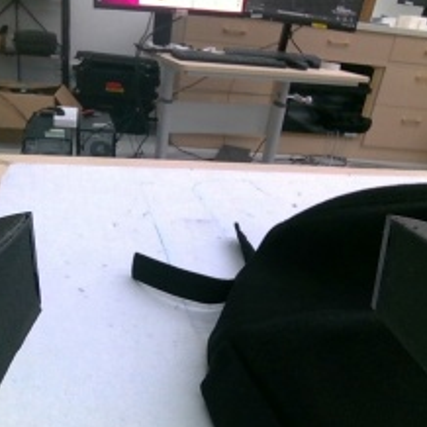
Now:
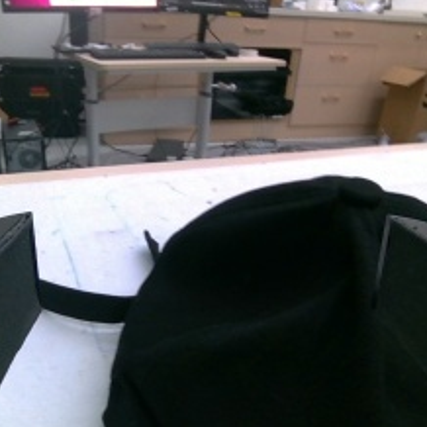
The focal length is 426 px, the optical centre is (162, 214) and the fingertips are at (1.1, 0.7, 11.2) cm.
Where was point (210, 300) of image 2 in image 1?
[316, 291]
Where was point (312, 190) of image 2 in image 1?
out of view
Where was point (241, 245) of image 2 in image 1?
[355, 241]
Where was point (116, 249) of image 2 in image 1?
[204, 237]
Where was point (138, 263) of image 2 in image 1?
[226, 252]
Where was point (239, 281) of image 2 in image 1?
[349, 275]
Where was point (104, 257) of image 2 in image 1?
[193, 243]
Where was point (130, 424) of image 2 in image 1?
[238, 391]
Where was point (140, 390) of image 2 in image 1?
[249, 362]
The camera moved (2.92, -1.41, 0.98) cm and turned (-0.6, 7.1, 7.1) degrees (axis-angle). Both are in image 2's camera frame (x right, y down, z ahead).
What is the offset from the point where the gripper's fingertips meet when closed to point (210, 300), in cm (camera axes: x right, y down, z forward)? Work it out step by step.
Match in image 1: (316, 291)
Lens distortion: small
With the camera's turn undone = (316, 291) rotated by (0.6, -7.1, -7.1) degrees = (266, 268)
Disparity in x = 266 - 210 = 56 px
Pixels from centre = 266 - 162 = 104 px
Depth = (focal length * move right - pixels from centre * move ahead) / disparity = (426 * 2.92 - 104 * 0.98) / 56 = (1243.92 - 101.92) / 56 = 1142 / 56 = 20.4 cm
Right of the camera = (x - centre x) * depth / focal length = (210 - 162) * 20.4 / 426 = 2.3 cm
Down from the camera = (y - centre y) * depth / focal length = (300 - 214) * 20.4 / 426 = 4.1 cm
Offset = (right, down, depth) - fingertips = (2.3, 4.1, 20.4) - (1.1, 0.7, 11.2) = (1.2, 3.4, 9.2) cm
Would the fingertips close on that exact spot? no
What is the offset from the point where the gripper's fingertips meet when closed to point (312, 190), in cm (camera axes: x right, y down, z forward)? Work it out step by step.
Match in image 1: out of view, so can't triangulate
Depth by eye ≈ 17.9 cm
Right of the camera = (x - centre x) * depth / focal length = (312 - 162) * 17.9 / 426 = 6.3 cm
Down from the camera = (y - centre y) * depth / focal length = (190 - 214) * 17.9 / 426 = -1.0 cm
Offset = (right, down, depth) - fingertips = (6.3, -1.0, 17.9) - (1.1, 0.7, 11.2) = (5.2, -1.7, 6.7) cm
Would the fingertips close on that exact spot? no
